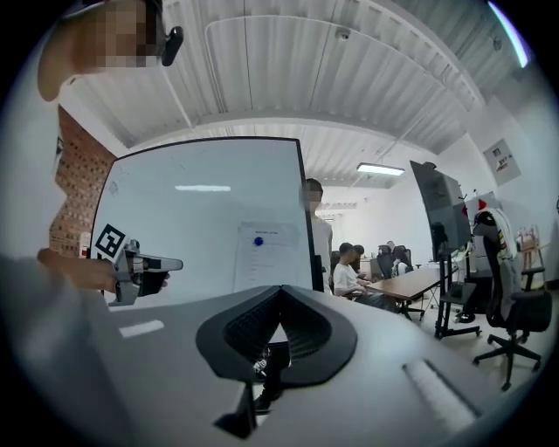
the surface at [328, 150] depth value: 2.20 meters.
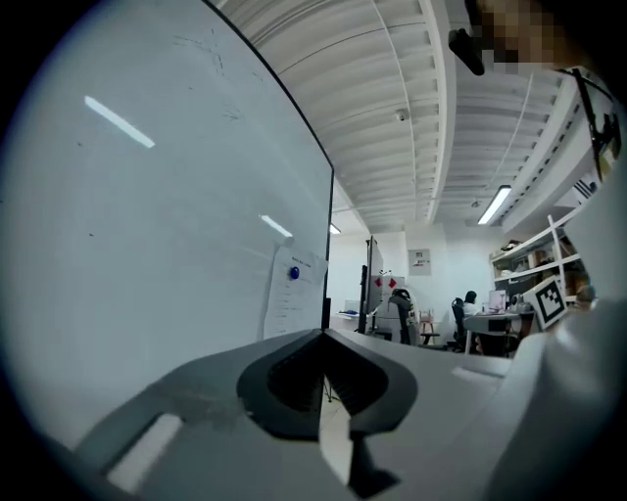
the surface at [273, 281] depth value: 0.28 meters.
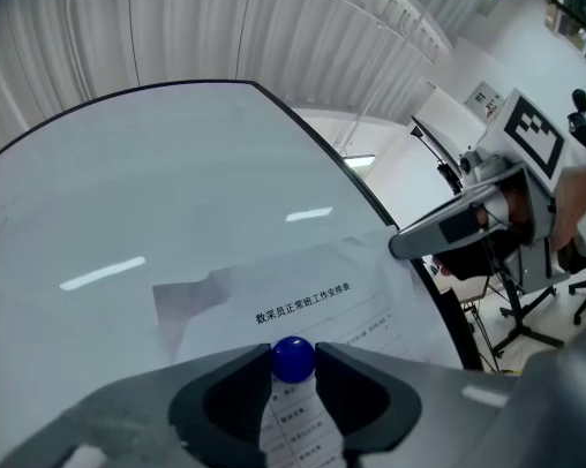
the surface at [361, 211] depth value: 0.20 meters.
